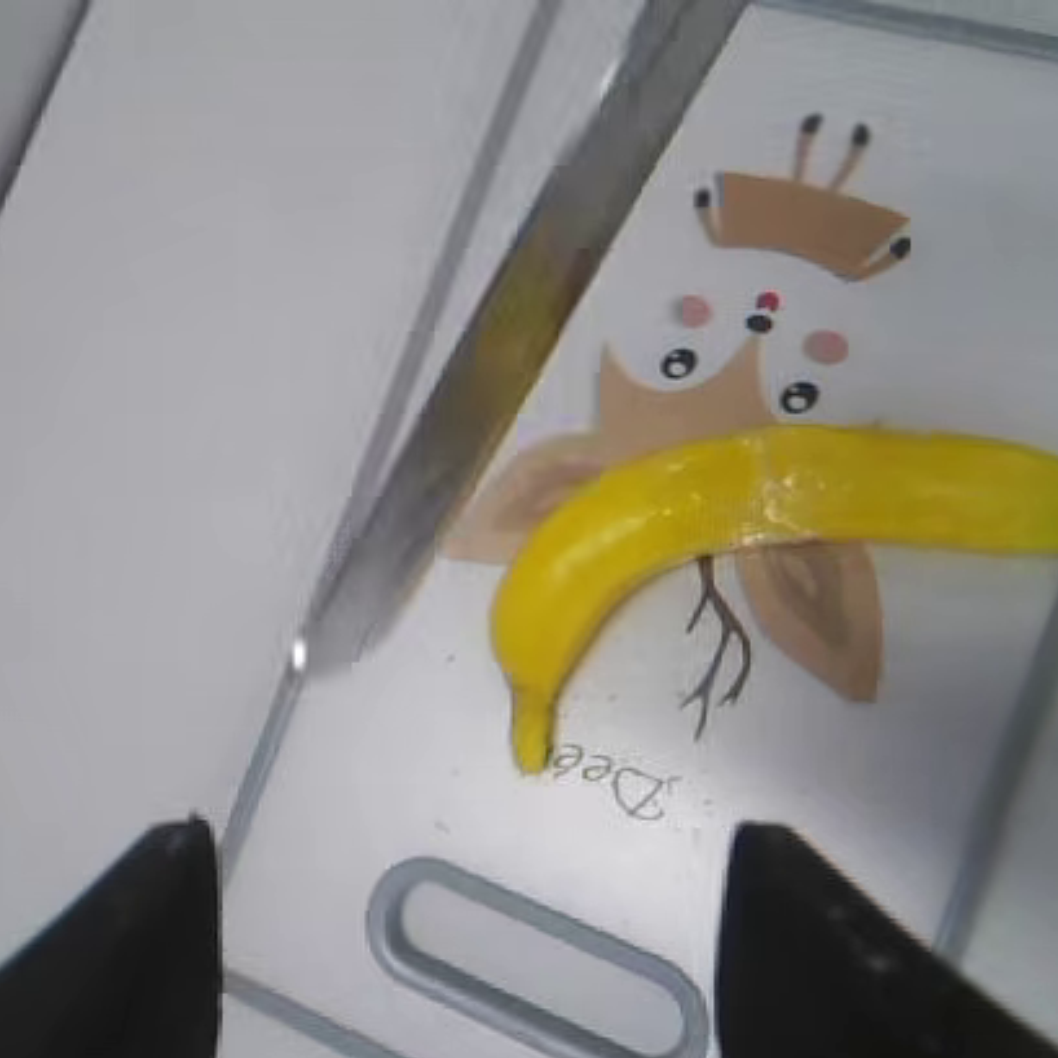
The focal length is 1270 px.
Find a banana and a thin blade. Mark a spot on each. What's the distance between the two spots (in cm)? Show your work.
Banana: pixel (777, 485), depth ≈ 35.9 cm
Thin blade: pixel (580, 208), depth ≈ 41.9 cm
Difference in the image plane ≈ 10.8 cm
Depth difference = 41.9 - 35.9 = 6.0 cm
Straight-line distance = √(difference in the image plane² + depth difference²) = √(10.8² + 6.0²) = 12.4 cm
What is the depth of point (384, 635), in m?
0.420
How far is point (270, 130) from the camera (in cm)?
46.0
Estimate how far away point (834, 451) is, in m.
0.356
